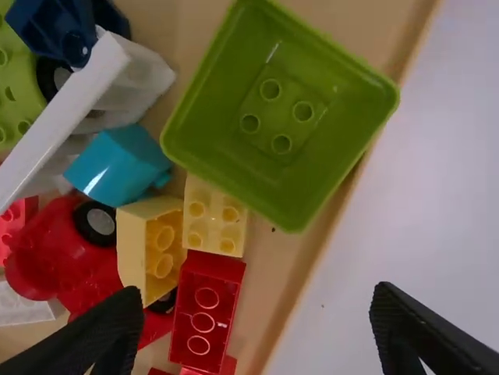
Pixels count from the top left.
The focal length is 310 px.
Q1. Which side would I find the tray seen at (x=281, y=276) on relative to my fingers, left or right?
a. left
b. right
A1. b.

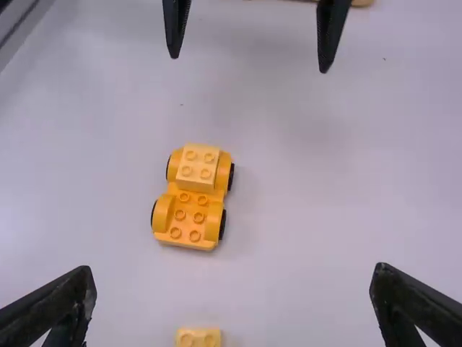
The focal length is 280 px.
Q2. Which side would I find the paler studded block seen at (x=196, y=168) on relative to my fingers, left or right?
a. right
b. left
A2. b.

